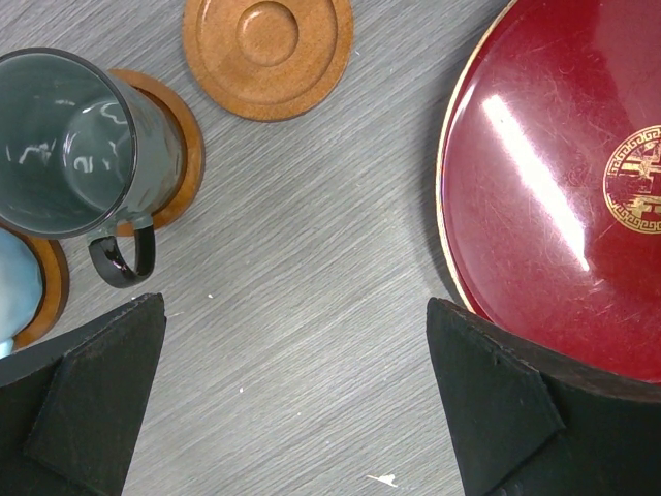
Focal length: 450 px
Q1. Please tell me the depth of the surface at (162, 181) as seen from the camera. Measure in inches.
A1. Around 9.9 inches.

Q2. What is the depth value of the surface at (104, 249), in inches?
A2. Around 8.8 inches.

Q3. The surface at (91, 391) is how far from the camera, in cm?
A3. Around 9.4 centimetres.

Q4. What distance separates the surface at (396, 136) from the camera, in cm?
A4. Around 30.1 centimetres.

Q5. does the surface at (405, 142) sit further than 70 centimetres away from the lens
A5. No.

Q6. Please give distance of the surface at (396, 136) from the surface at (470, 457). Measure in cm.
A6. Around 22.7 centimetres.

